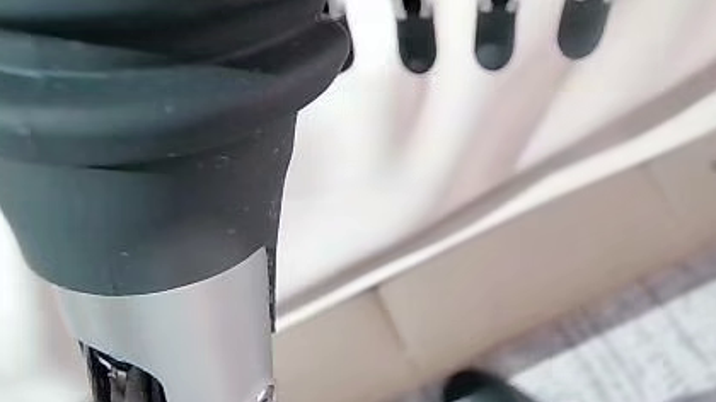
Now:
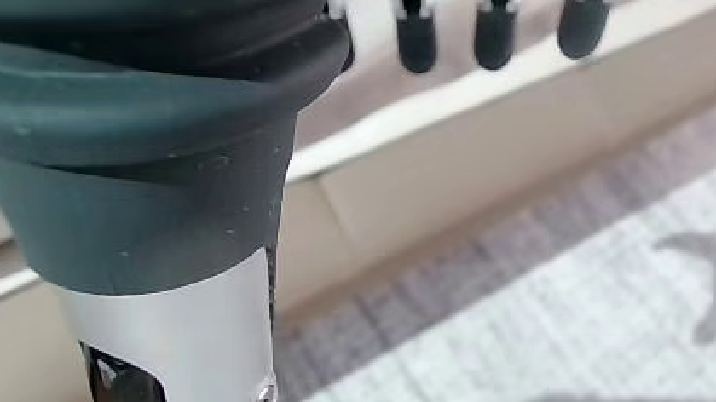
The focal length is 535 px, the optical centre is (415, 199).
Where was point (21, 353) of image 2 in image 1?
[427, 313]
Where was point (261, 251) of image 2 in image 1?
on the gripper
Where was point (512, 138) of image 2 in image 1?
out of view
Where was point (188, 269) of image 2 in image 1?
on the gripper
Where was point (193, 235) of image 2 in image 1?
on the gripper
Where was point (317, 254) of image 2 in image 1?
[652, 237]
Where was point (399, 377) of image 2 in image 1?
[666, 328]
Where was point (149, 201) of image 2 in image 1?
on the gripper
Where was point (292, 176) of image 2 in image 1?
[629, 165]
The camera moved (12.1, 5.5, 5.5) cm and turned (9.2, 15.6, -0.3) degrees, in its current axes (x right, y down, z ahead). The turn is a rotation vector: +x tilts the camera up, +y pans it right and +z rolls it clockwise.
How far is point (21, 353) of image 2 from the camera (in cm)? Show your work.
Same point in image 1: (427, 313)
Lens distortion: small
With the camera's turn undone = (427, 313) rotated by (-9.2, -15.6, 0.3) degrees = (274, 412)
Disparity in x = 274 - 21 = 253 px
Pixels from centre = 274 - 415 = -141 px
Depth = (focal length × move right - pixels from centre × move ahead) / disparity = (535 × 12.1 - (-141) × 5.5) / 253 = (6473.5 - (-775.5)) / 253 = 7249 / 253 = 28.7 cm
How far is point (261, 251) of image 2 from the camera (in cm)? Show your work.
Same point in image 1: it moves with the camera, so can't triangulate
Estimated depth ≈ 6.5 cm
